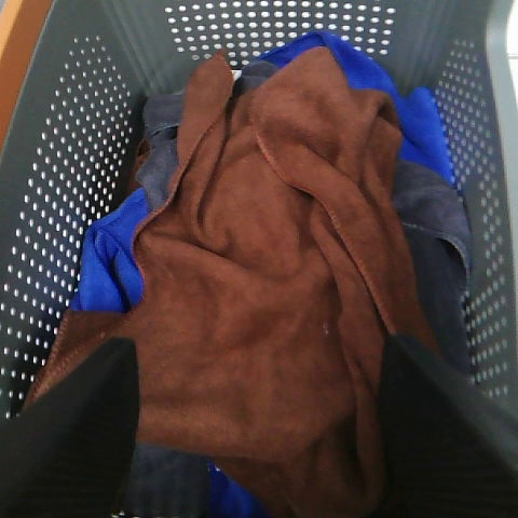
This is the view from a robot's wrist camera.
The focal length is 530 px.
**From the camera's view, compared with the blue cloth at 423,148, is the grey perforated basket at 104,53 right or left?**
Left

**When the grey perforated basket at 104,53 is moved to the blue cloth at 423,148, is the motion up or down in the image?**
Down

